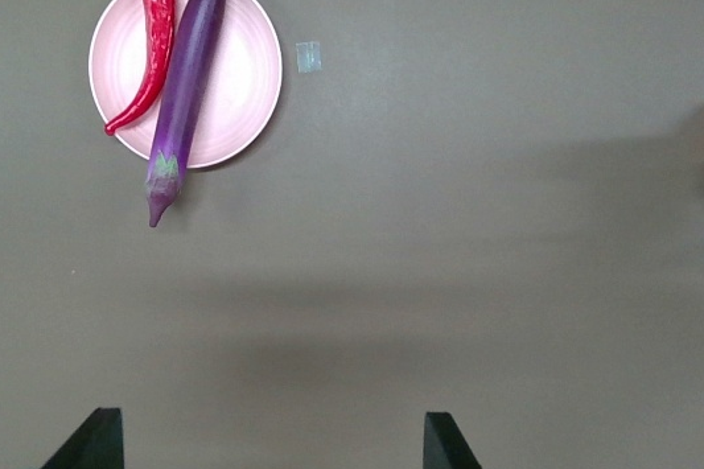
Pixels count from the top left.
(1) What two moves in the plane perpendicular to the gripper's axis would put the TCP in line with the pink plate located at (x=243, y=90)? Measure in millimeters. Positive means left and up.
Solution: [+58, +172]
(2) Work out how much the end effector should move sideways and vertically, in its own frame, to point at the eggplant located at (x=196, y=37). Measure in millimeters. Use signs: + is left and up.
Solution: [+99, +217]
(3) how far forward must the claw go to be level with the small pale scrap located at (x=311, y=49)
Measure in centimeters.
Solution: 39.0
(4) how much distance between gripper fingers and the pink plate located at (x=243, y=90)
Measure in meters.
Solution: 0.428
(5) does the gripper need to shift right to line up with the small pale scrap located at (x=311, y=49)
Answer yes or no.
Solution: Yes.
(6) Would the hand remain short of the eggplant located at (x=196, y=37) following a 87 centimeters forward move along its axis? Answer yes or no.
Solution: No.
